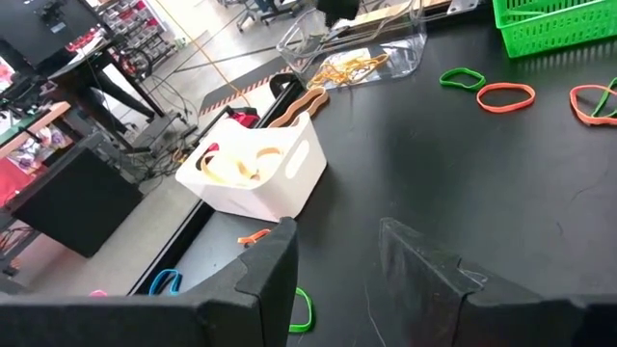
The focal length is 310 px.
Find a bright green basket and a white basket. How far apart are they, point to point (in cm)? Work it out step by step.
Bright green basket: pixel (543, 25), depth ≈ 39.2 cm
White basket: pixel (273, 200), depth ≈ 38.0 cm
Offset across the image ≈ 40.6 cm
Depth offset = 39.2 - 38.0 = 1.2 cm
Distance = √(offset across the image² + depth offset²) = √(40.6² + 1.2²) = 40.6 cm
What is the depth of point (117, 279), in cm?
196.3
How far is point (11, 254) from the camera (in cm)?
228.6
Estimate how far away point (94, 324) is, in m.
0.035
